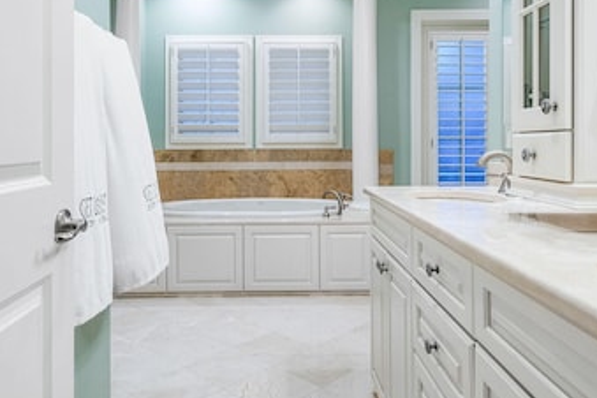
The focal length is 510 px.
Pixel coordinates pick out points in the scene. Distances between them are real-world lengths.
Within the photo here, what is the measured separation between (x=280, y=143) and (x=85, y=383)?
10.2 ft

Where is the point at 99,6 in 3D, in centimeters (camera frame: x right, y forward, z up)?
(-68, 169, 66)

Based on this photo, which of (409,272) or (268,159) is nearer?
(409,272)

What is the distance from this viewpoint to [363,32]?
3709 millimetres

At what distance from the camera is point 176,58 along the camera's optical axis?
14.8ft

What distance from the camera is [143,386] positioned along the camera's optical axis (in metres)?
2.44

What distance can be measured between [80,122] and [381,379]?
58.0 inches

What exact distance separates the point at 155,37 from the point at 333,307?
284cm

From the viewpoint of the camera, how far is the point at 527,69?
1418mm

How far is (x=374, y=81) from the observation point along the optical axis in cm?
379

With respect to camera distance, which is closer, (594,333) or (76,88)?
(594,333)

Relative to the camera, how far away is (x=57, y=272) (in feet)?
3.59

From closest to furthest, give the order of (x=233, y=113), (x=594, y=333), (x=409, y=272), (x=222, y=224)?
(x=594, y=333) → (x=409, y=272) → (x=222, y=224) → (x=233, y=113)

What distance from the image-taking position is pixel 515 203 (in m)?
1.88

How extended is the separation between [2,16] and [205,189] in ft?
12.5

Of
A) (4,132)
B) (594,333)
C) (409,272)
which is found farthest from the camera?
(409,272)

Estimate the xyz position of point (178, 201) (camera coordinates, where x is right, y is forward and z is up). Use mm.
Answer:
(-1052, 4548, -6)

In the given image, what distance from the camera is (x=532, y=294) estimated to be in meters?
0.80

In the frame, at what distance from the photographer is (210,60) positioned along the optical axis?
4522 millimetres

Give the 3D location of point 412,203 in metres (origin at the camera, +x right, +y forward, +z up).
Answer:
(0.40, 1.83, -0.01)

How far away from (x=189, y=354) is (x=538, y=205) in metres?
1.88

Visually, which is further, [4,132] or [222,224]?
[222,224]

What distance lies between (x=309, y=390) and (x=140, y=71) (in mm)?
2879
